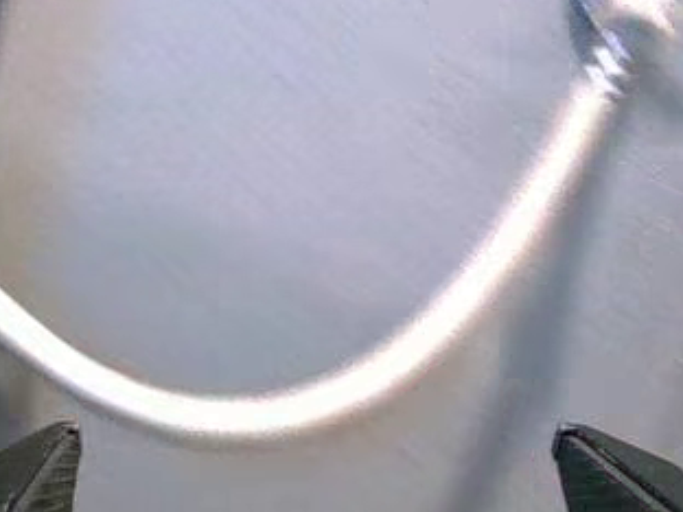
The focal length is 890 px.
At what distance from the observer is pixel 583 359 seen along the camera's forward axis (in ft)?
1.227

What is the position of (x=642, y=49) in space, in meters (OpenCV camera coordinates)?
(0.119, -0.082, 0.377)

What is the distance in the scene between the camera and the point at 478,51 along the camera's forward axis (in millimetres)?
399

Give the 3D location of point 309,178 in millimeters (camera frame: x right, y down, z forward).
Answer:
(-15, -34, 401)

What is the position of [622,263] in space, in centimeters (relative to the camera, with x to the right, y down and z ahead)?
(11.3, 0.4, 37.4)

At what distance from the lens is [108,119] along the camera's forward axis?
15.89 inches

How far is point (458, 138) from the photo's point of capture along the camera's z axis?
39.7 cm

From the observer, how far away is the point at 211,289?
398 millimetres

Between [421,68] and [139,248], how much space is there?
15.0cm

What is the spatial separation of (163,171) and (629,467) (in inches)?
12.95

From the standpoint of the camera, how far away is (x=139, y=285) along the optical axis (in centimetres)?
39.8

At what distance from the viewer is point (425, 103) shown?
0.401 metres

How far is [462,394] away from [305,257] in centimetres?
9.2

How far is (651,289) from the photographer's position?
0.372 m

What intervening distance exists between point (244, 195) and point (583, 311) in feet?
0.506

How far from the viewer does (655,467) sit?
0.327ft
